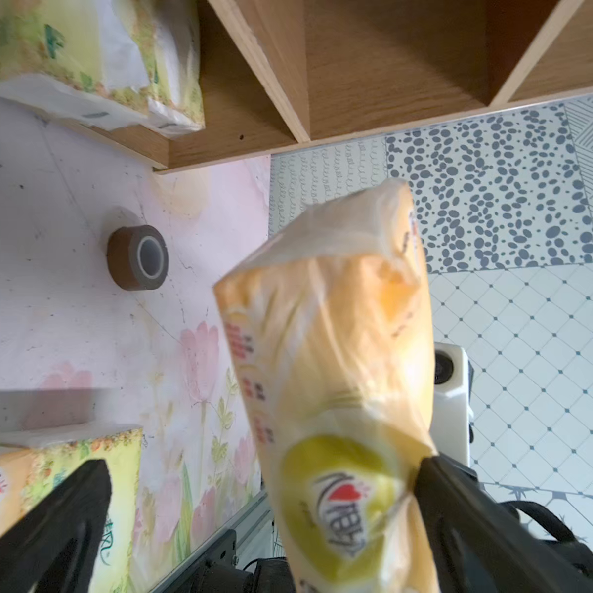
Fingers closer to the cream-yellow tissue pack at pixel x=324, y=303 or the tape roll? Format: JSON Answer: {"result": "cream-yellow tissue pack"}
